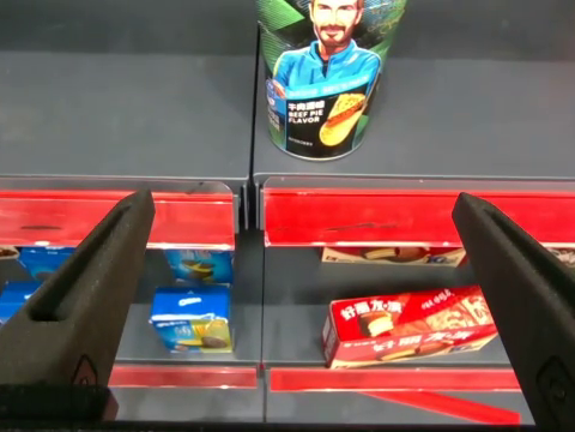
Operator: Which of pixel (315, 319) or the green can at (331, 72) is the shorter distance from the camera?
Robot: the green can at (331, 72)
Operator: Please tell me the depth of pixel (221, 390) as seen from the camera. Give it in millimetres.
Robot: approx. 606 millimetres
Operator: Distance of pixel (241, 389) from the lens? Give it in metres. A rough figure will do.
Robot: approx. 0.61 metres
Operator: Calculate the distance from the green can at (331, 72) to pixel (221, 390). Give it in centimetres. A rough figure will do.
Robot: approx. 54 centimetres
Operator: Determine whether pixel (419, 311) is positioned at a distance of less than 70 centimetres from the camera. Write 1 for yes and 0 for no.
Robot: 1
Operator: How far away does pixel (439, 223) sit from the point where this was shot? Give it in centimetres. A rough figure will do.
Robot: approx. 25 centimetres
